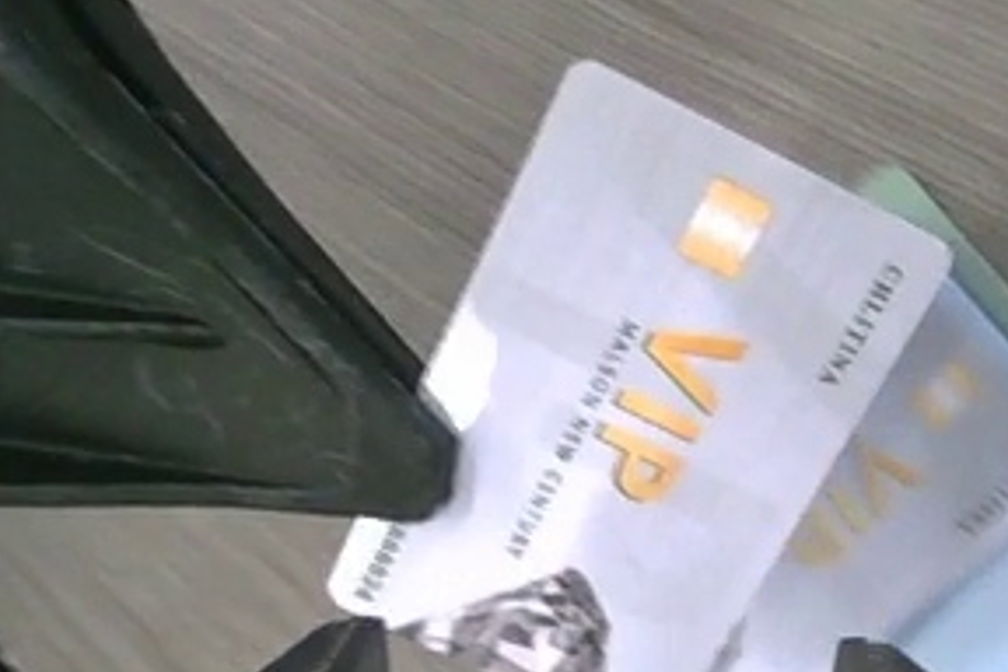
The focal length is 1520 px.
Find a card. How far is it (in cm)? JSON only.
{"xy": [694, 299], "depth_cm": 19.4}
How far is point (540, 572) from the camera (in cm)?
20.9
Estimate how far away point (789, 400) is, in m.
0.198
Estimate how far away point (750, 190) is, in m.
0.190
